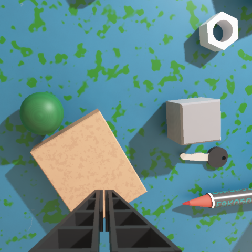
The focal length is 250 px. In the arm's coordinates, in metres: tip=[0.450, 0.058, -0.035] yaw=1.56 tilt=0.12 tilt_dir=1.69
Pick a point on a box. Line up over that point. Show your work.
Box: pixel (87, 162)
Spot straight below the gripper: (96, 171)
Offset right in the image ≈ -0.007 m
Offset up in the image ≈ 0.008 m
Image right, in the arm's axes = (cos(yaw), sin(yaw)) = (cos(1.56), sin(1.56)) = (0.011, 1.000)
Image up, in the arm's axes = (-sin(yaw), cos(yaw)) = (-1.000, 0.011)
Move = offset right × image right + offset up × image up = -0.007 × (0.011, 1.000) + 0.008 × (-1.000, 0.011) = (-0.008, -0.007) m
New position = tip + move = (0.450, 0.058) + (-0.008, -0.007) = (0.442, 0.051) m
Length of the move = √((-0.008)² + (-0.007)²) = 0.011 m
Lined up already (within 0.02 m)? 0.011 < 0.02, so yes
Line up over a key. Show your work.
Key: pixel (208, 157)
Spot straight below the gripper: (96, 171)
Offset right in the image ≈ 0.104 m
Offset up in the image ≈ 0.001 m
Image right, in the arm's axes = (cos(yaw), sin(yaw)) = (cos(1.56), sin(1.56)) = (0.011, 1.000)
Image up, in the arm's axes = (-sin(yaw), cos(yaw)) = (-1.000, 0.011)
Move = offset right × image right + offset up × image up = 0.104 × (0.011, 1.000) + 0.001 × (-1.000, 0.011) = (0.000, 0.104) m
New position = tip + move = (0.450, 0.058) + (0.000, 0.104) = (0.450, 0.162) m
Length of the move = √(0.000² + 0.104²) = 0.104 m
Lined up already (within 0.02 m)? 0.104 ≥ 0.02, so no
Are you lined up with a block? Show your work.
Block: pixel (194, 120)
Spot straight below the gripper: (96, 171)
Offset right in the image ≈ 0.075 m
Offset up in the image ≈ 0.040 m
Image right, in the arm's axes = (cos(yaw), sin(yaw)) = (cos(1.56), sin(1.56)) = (0.011, 1.000)
Image up, in the arm's axes = (-sin(yaw), cos(yaw)) = (-1.000, 0.011)
Move = offset right × image right + offset up × image up = 0.075 × (0.011, 1.000) + 0.040 × (-1.000, 0.011) = (-0.039, 0.075) m
New position = tip + move = (0.450, 0.058) + (-0.039, 0.075) = (0.411, 0.133) m
Length of the move = √((-0.039)² + 0.075²) = 0.085 m
Lined up (within 0.02 m)? 0.085 ≥ 0.02, so no
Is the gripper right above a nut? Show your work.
Nut: pixel (227, 30)
Spot straight below the gripper: (96, 171)
Offset right in the image ≈ 0.113 m
Offset up in the image ≈ 0.110 m
Image right, in the arm's axes = (cos(yaw), sin(yaw)) = (cos(1.56), sin(1.56)) = (0.011, 1.000)
Image up, in the arm's axes = (-sin(yaw), cos(yaw)) = (-1.000, 0.011)
Move = offset right × image right + offset up × image up = 0.113 × (0.011, 1.000) + 0.110 × (-1.000, 0.011) = (-0.109, 0.114) m
New position = tip + move = (0.450, 0.058) + (-0.109, 0.114) = (0.341, 0.172) m
Length of the move = √((-0.109)² + 0.114²) = 0.158 m
Lined up (within 0.02 m)? 0.158 ≥ 0.02, so no
